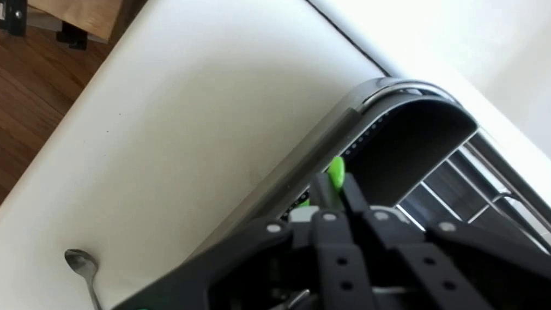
> Along the viewing direction, how far away is point [407, 49]?
About 38.5 cm.
> What distance is point [487, 120] from the camera at?
About 40.3 cm.
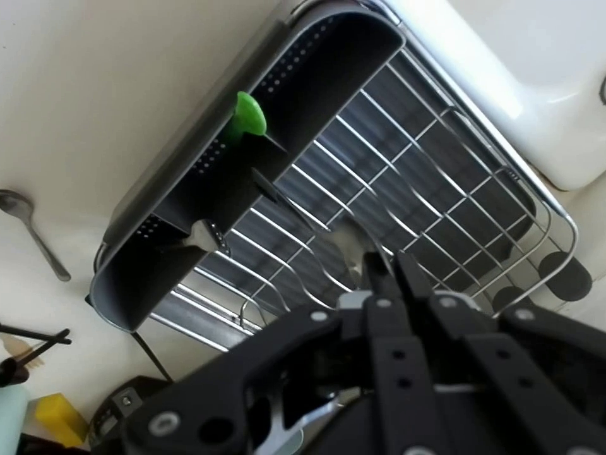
> Along the viewing direction, how far away is point [233, 100]?
About 29.6 cm.
> What distance is point [290, 289] from the camera at?
About 53.1 cm.
